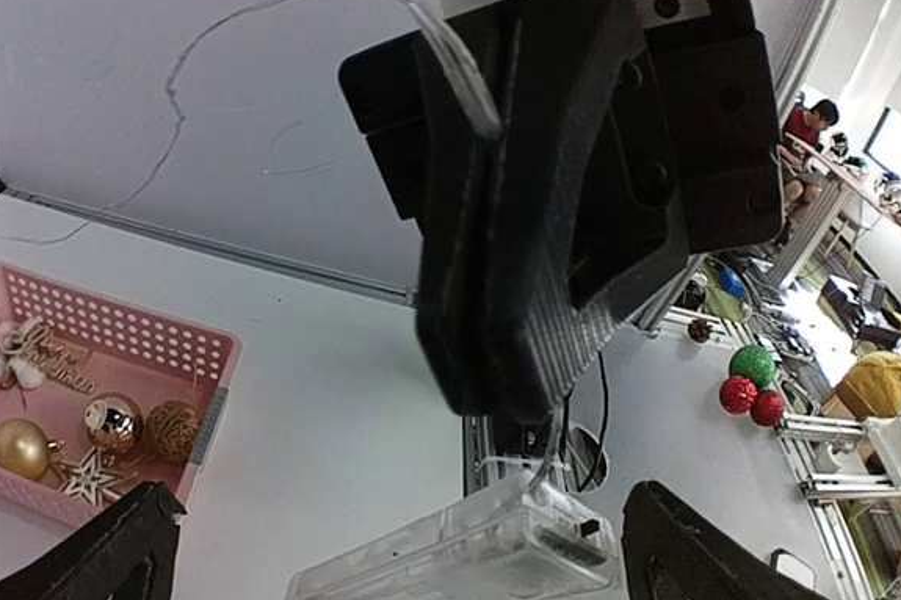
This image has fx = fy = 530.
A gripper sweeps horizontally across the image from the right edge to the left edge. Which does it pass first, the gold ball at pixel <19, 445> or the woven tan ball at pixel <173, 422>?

the woven tan ball

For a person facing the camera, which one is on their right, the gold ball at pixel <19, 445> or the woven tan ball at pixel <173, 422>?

the gold ball

